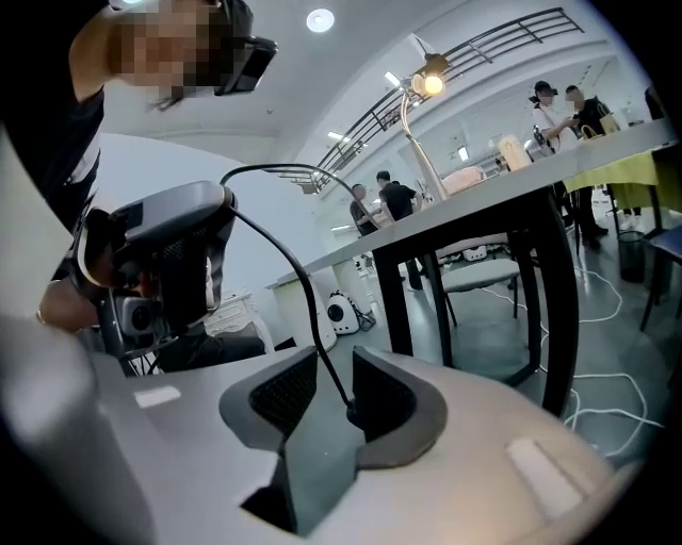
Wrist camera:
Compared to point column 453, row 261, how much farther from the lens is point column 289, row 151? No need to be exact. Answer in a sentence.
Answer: The difference in camera distance, point column 289, row 151 minus point column 453, row 261, is 8 feet.
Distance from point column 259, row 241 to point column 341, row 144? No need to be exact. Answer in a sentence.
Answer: A straight line from point column 341, row 144 to point column 259, row 241 would be 13 feet long.
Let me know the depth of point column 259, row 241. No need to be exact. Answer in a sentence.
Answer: Point column 259, row 241 has a depth from the camera of 6 feet.
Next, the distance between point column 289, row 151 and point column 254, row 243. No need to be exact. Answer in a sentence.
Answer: The Euclidean distance from point column 289, row 151 to point column 254, row 243 measures 16 feet.
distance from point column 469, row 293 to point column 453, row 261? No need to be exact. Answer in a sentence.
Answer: Going straight from point column 469, row 293 to point column 453, row 261 covers 4 feet.
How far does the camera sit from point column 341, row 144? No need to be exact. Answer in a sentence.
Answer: The camera sees point column 341, row 144 at a depth of 12 feet.
